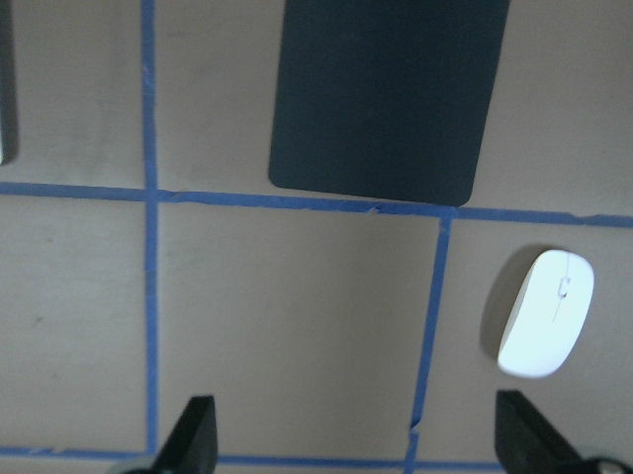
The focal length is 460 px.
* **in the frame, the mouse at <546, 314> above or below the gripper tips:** above
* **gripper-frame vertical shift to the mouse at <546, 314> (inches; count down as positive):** 1
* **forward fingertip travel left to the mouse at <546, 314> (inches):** 8
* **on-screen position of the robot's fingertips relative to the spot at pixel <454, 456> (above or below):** above
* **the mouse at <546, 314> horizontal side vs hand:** right
